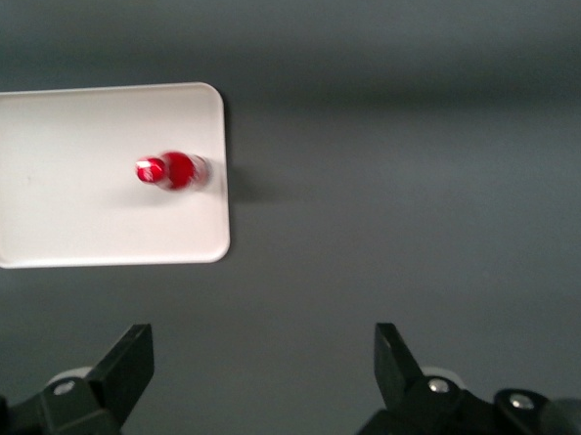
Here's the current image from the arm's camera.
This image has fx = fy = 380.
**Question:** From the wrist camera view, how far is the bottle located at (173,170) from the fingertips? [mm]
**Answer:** 301 millimeters

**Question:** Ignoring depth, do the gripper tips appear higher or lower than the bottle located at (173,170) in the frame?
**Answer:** lower

